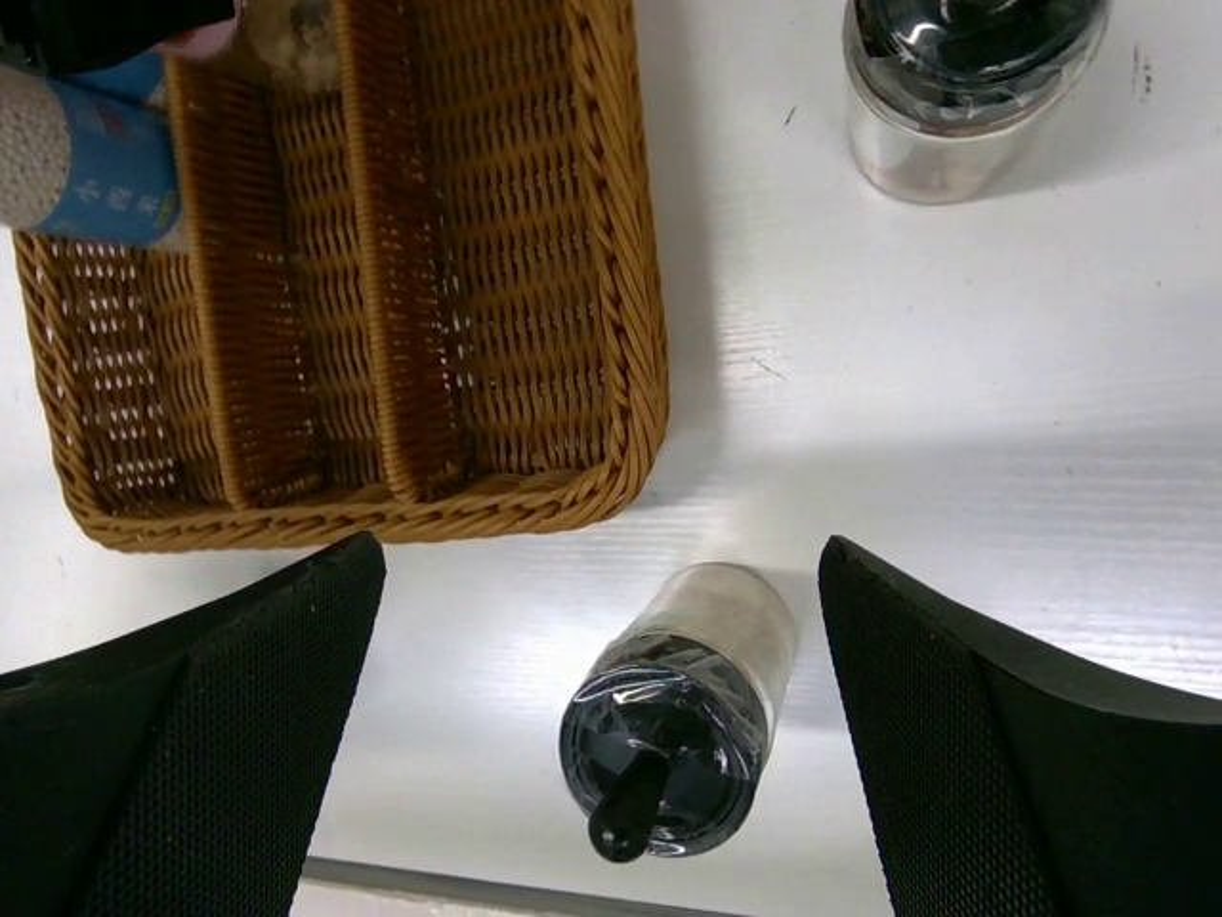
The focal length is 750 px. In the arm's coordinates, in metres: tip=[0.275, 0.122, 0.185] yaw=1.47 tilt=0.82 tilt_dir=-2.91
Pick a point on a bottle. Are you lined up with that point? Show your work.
Bottle: pixel (669, 726)
Going straight down, the gripper lands at: (752, 456)
Error right in the picture ≈ -0.002 m
Error up in the picture ≈ -0.067 m
Picture right, in the arm's axes = (cos(yaw), sin(yaw)) = (cos(1.47), sin(1.47)) = (0.101, 0.995)
Picture up, in the arm's axes = (-sin(yaw), cos(yaw)) = (-0.995, 0.101)
Move = error right × picture right + error up × picture up = -0.002 × (0.101, 0.995) + (-0.067) × (-0.995, 0.101) = (0.066, -0.009) m
Goal = tip + move = (0.275, 0.122) + (0.066, -0.009) = (0.341, 0.113) m
Length of the move = √(0.066² + (-0.009)²) = 0.067 m
Lined up (within 0.02 m)? 0.067 ≥ 0.02, so no
